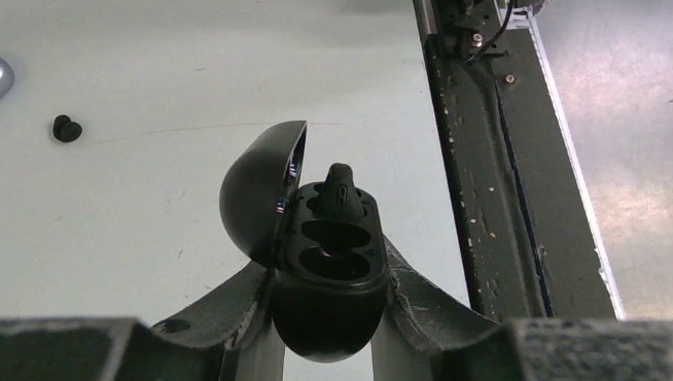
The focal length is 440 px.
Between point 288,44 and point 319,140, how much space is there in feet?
0.384

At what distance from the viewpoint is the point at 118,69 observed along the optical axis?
43.2cm

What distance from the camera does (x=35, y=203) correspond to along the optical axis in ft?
1.231

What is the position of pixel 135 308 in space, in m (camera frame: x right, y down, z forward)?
(-0.160, 0.094, 0.351)

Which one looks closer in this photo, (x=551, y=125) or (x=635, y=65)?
(x=551, y=125)

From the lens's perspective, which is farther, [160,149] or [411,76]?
[411,76]

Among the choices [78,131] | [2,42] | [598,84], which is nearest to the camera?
[78,131]

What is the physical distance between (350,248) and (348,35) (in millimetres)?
410

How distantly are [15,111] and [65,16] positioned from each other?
0.116 meters

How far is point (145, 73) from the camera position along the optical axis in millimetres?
433

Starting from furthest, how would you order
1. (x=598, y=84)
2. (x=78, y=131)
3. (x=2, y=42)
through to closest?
1. (x=598, y=84)
2. (x=2, y=42)
3. (x=78, y=131)

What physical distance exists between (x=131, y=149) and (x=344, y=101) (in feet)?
0.675

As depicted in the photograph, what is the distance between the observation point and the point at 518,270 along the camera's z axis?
390 mm

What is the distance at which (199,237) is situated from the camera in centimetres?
37.8

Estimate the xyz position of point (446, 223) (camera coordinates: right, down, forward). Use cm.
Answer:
(10.0, 3.0, 40.3)

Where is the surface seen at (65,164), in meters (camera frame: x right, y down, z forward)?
(-0.241, -0.023, 0.391)

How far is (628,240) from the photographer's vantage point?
410mm

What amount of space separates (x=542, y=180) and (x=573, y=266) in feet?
0.275

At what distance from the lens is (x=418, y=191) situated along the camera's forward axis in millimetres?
413

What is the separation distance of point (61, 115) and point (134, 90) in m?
0.067

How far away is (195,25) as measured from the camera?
0.461 metres

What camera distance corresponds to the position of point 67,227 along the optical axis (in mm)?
370

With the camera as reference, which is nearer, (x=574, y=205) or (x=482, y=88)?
(x=574, y=205)
